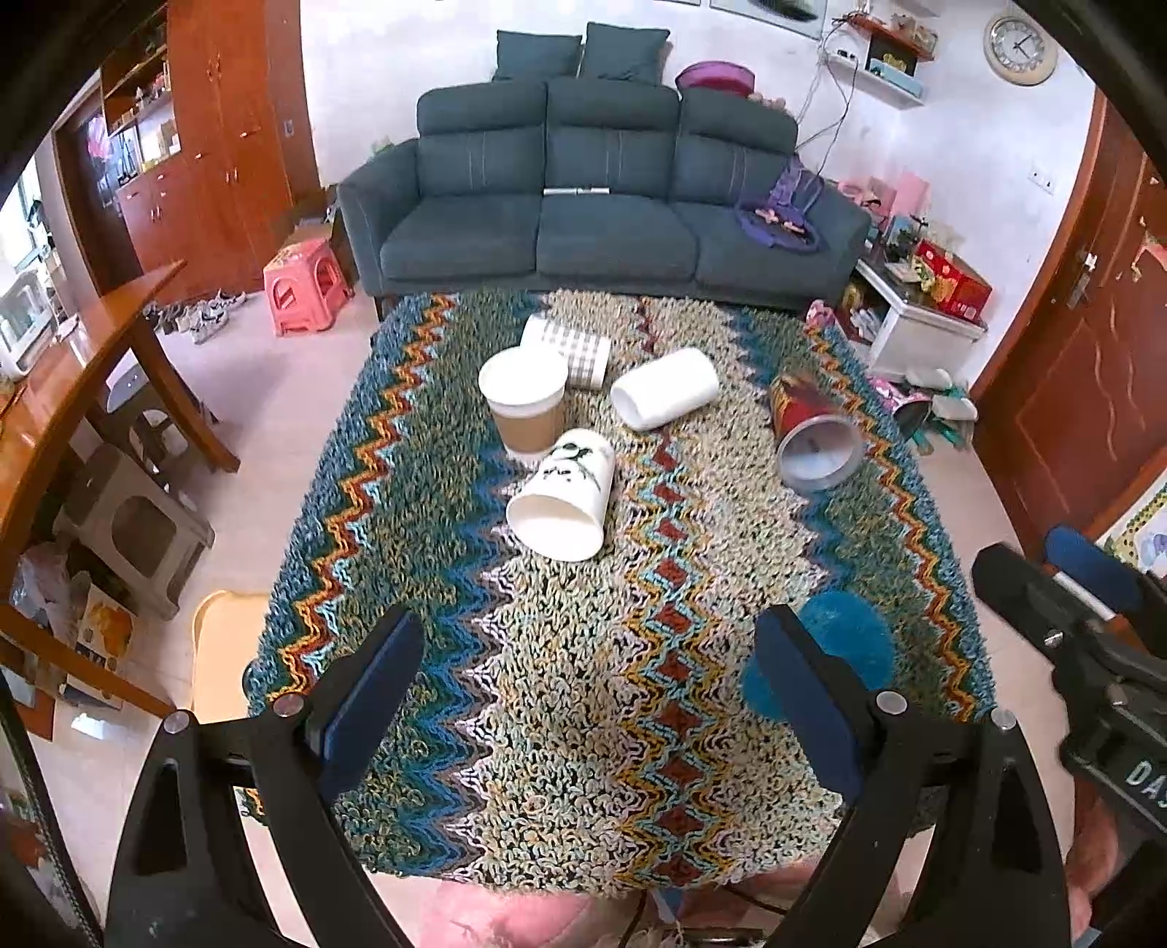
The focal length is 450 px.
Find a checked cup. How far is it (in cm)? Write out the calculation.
Position in the image: (577, 348)
Endpoints: (522, 336), (607, 369)
Apparent span = sqrt((607 - 522)**2 + (369 - 336)**2) = 91 px
Real span ~ 8.7 cm
Distance = focal length * real span / apparent span = 450 * 8.7 / 91 = 43.0 cm
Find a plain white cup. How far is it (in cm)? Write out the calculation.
Position in the image: (666, 387)
Endpoints: (615, 412), (714, 367)
Apparent span = sqrt((714 - 615)**2 + (412 - 367)**2) = 109 px
Real span ~ 10.6 cm
Distance = focal length * real span / apparent span = 450 * 10.6 / 109 = 43.8 cm
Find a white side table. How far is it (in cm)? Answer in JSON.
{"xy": [920, 321], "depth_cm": 129.2}
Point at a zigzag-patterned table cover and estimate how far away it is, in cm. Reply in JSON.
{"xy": [584, 693], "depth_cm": 28.5}
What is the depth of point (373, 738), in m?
0.077
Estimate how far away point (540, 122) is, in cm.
148.0
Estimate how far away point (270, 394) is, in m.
1.392
